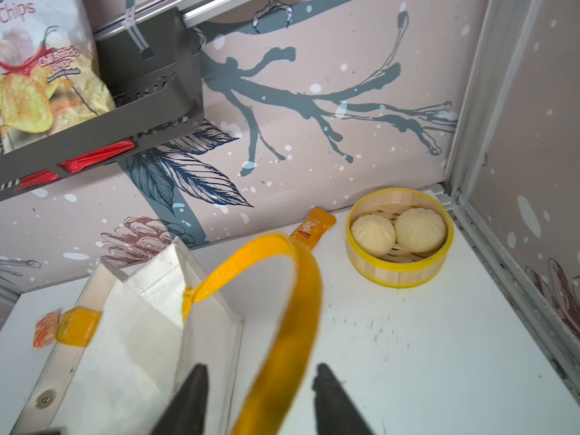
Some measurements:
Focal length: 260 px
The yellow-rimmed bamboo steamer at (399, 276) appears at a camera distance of 41.9 cm.
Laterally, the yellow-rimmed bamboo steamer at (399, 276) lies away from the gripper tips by 22.8 cm right.
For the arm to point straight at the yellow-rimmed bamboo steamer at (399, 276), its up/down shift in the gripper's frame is 16.4 cm down.
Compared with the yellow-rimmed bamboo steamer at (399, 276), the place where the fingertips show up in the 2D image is lower.
